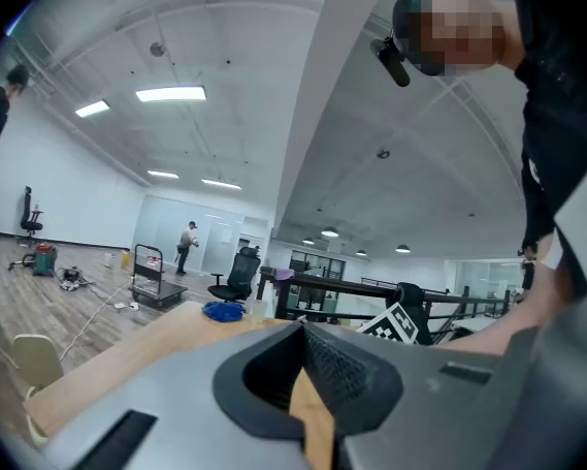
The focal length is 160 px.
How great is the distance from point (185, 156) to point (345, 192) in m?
5.28

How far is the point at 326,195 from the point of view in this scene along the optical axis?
4.73 meters

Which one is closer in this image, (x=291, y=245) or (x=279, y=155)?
(x=279, y=155)

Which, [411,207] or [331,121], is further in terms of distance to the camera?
[411,207]

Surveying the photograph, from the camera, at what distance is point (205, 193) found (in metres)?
5.20

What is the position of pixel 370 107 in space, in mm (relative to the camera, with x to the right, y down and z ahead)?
(1175, -1991, 1909)

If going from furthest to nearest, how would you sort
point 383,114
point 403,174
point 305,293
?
point 305,293, point 403,174, point 383,114

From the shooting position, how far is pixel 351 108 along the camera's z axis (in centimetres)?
203.9

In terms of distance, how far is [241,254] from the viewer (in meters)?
2.56

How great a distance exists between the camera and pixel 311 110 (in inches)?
40.00

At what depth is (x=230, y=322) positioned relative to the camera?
24.21 inches

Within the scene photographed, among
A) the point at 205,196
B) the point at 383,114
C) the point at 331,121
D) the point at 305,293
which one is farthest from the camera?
the point at 305,293

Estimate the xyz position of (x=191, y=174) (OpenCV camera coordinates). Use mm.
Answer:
(-3827, -2335, 5128)

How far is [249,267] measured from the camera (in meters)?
2.43

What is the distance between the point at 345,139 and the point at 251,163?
2778 mm

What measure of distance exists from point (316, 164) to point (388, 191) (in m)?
1.98

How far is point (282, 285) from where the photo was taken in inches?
36.88

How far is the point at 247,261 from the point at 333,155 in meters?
2.79

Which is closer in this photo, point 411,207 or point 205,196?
point 411,207

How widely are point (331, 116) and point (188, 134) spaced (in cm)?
371.1

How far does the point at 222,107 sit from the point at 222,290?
3484 millimetres

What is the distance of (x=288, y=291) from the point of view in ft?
3.11

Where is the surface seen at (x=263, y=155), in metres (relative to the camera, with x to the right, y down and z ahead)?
(-0.791, -2.111, 3.887)
